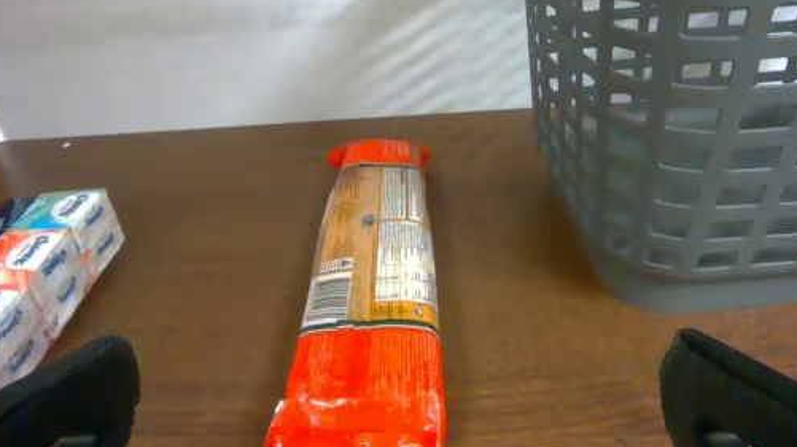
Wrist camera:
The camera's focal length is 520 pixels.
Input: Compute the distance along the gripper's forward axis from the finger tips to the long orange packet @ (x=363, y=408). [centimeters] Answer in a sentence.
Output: The gripper's remaining advance to be level with the long orange packet @ (x=363, y=408) is 10.3 cm.
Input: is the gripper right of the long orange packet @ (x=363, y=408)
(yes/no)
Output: yes
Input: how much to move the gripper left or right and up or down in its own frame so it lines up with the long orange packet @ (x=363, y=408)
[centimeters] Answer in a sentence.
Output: Aligning the claw with the long orange packet @ (x=363, y=408) in the gripper frame takes 2.3 cm to the left and 13.5 cm down.
